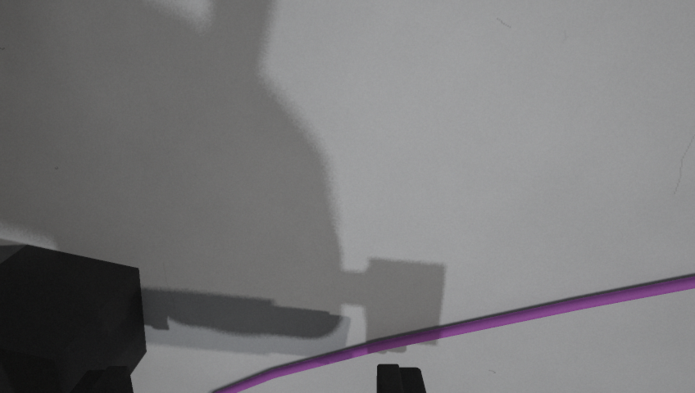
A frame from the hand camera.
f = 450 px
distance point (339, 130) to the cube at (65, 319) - 0.105 metres
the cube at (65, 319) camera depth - 0.142 metres
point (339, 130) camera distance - 0.132 metres
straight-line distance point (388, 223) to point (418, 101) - 0.040 metres
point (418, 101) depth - 0.125 metres
